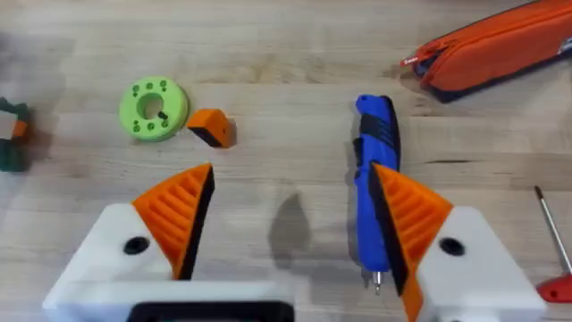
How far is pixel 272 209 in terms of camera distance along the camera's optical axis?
0.408m

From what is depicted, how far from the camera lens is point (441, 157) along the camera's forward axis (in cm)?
40.5

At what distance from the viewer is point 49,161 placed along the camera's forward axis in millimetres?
446

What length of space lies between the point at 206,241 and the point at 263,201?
86 mm

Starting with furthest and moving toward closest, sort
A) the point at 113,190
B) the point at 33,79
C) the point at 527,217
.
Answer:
1. the point at 33,79
2. the point at 113,190
3. the point at 527,217

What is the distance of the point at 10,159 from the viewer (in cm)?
43.5

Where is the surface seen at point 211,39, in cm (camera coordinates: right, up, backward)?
(-11.3, 16.7, -46.8)

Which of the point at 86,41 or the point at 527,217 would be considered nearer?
the point at 527,217

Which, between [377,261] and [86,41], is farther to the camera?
[86,41]

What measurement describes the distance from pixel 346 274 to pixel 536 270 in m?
0.214

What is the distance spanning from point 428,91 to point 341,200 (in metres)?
0.183

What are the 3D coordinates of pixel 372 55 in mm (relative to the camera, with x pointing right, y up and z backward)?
(111, 138, -443)

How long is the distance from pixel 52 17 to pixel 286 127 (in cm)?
40.6

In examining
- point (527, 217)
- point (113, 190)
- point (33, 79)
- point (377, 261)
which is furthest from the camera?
point (33, 79)

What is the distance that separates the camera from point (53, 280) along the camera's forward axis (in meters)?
0.411

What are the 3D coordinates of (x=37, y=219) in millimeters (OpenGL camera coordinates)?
(-332, -83, -429)

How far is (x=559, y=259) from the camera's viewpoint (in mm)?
370

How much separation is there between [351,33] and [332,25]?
3.0 centimetres

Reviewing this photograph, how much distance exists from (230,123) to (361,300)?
27.3 centimetres

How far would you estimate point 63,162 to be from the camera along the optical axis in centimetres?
44.4

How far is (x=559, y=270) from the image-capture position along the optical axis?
1.205 feet

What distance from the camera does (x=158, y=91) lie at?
1.422ft

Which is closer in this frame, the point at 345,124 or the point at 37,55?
the point at 345,124
